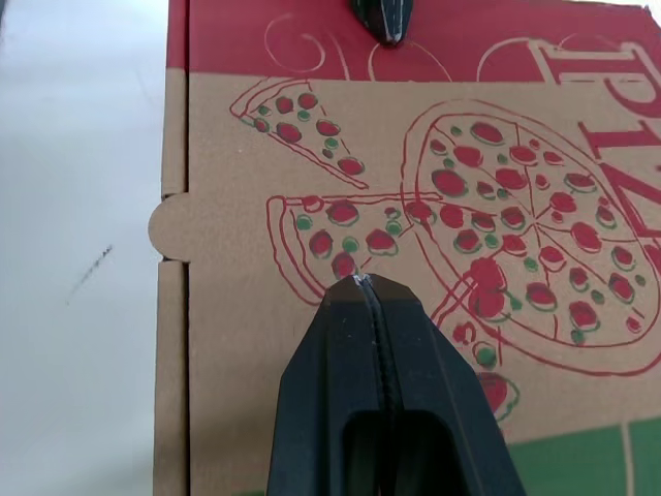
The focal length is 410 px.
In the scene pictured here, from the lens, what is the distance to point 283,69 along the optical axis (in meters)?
0.142

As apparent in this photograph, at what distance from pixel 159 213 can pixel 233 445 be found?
64mm

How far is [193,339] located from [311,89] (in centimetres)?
9.3

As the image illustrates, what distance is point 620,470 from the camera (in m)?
0.099

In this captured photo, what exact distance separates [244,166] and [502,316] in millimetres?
87

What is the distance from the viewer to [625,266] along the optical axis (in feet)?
0.414

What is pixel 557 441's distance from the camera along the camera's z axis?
0.328 ft

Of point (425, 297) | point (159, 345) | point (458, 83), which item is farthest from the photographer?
point (458, 83)

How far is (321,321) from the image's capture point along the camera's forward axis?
81 mm

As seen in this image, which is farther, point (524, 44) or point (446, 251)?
point (524, 44)

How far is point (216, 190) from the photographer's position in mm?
117

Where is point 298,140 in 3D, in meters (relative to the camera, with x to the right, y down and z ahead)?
(-0.010, -0.035, 0.130)

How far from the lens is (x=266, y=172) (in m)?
0.123

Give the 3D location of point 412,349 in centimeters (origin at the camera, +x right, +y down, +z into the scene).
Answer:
(1.3, 1.7, 6.7)

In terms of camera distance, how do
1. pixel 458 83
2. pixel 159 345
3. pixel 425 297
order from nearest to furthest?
pixel 159 345, pixel 425 297, pixel 458 83

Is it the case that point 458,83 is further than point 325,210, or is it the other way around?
point 458,83

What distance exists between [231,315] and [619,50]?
19.7 cm

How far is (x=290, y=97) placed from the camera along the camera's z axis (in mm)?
137

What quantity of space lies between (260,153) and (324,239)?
0.114ft

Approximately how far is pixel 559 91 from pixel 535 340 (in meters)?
0.105

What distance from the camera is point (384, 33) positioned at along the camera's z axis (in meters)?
0.152

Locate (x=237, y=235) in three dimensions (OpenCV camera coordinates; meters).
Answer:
(-0.026, -0.004, 0.112)

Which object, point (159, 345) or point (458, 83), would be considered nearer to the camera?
point (159, 345)
